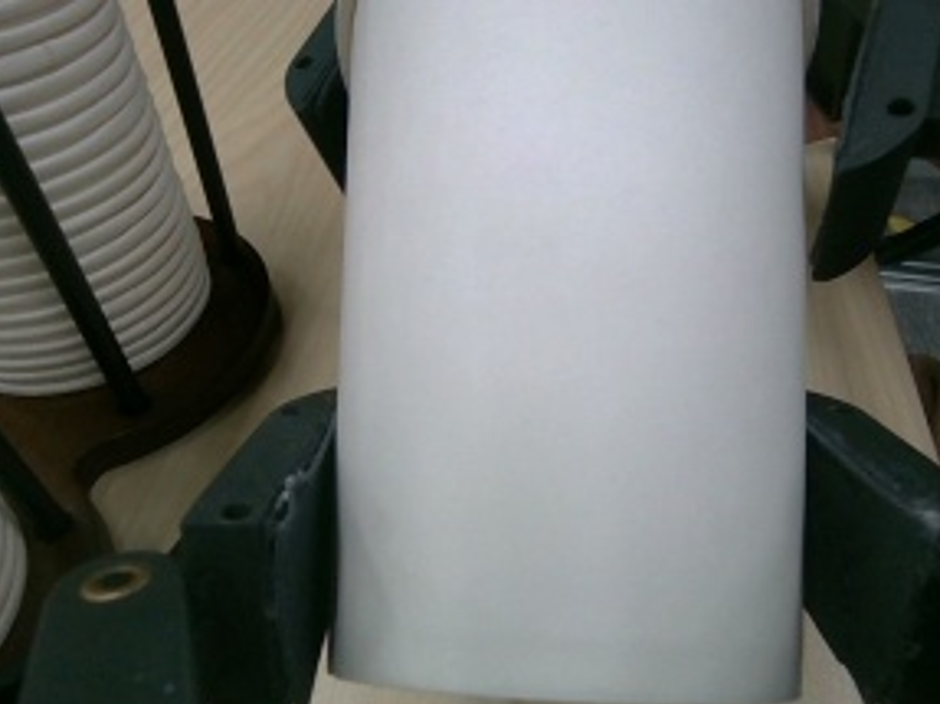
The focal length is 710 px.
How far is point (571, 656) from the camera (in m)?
0.065
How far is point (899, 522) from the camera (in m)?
0.065
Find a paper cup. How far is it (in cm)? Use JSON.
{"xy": [568, 329], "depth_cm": 6.8}
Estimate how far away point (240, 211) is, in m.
0.270
